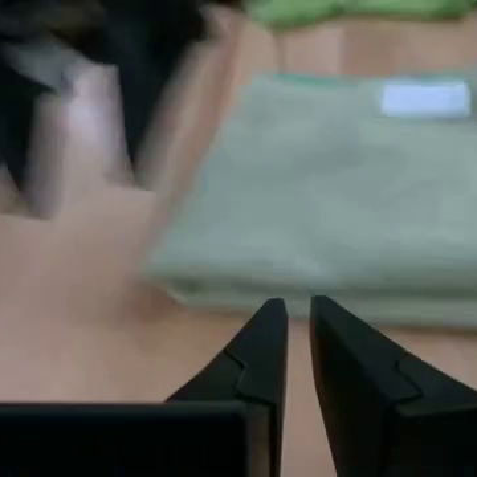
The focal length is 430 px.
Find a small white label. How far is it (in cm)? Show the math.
Position in the image: (412, 100)
Edge pixels: (382, 99), (469, 99)
Size in the image = 469 - 382 = 87 px
Physical size ~ 5.3 cm
Distance = focal length * physical size / size in the image = 430 * 5.3 / 87 = 26.2 cm
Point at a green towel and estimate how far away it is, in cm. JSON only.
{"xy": [415, 217], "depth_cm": 17.7}
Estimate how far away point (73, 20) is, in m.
0.158
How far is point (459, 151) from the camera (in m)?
0.217
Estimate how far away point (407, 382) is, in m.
0.064
